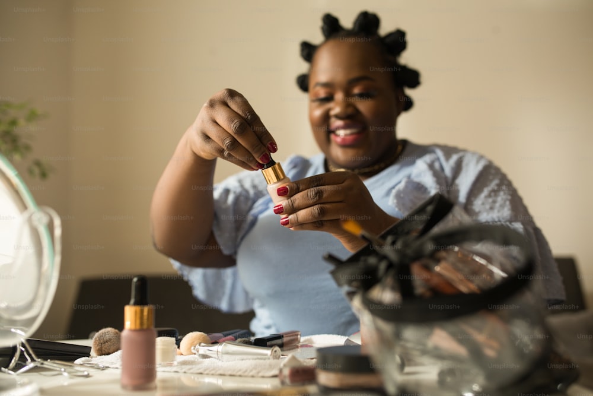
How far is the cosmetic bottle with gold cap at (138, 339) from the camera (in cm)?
42.1
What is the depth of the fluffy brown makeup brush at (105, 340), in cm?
60.8
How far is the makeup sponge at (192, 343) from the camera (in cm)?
60.9
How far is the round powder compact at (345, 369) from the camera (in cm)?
37.9
